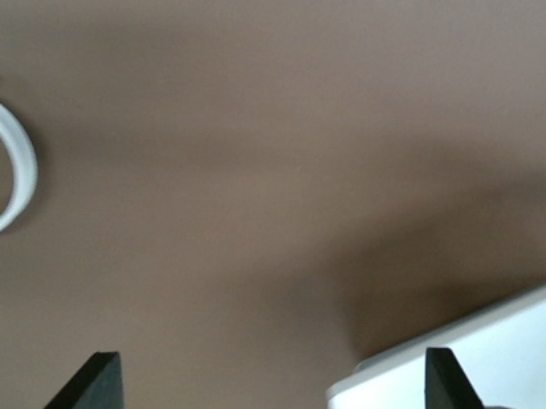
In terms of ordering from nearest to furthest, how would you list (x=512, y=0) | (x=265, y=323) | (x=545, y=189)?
(x=512, y=0)
(x=545, y=189)
(x=265, y=323)

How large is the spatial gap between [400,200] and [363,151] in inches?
2.73

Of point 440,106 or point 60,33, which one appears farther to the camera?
point 440,106

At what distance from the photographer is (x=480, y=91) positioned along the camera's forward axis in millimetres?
487

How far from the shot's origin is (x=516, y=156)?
1.690 ft

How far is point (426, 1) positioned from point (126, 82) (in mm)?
288

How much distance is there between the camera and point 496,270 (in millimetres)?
571

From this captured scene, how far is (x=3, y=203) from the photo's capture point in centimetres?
53.1

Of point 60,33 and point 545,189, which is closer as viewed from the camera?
point 60,33

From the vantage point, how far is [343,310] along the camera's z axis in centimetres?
59.0

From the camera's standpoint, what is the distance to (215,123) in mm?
499

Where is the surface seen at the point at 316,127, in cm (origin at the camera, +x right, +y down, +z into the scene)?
(4.3, -7.6, 50.1)

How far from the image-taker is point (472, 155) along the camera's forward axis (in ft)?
1.69

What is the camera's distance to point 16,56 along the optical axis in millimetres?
472

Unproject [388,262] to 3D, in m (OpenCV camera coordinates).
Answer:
(0.128, 0.064, 0.565)

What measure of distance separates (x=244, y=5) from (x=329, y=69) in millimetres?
97

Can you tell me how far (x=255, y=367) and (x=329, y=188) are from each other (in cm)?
24.1

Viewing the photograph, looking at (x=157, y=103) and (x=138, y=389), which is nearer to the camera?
(x=157, y=103)

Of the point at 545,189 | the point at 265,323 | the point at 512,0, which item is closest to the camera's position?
the point at 512,0

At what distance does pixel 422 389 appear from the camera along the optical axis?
0.43 m

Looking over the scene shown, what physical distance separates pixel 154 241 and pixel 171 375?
0.18m

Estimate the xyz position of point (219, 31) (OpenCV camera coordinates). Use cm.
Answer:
(-4.9, -15.9, 46.3)

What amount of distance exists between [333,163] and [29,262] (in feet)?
1.09
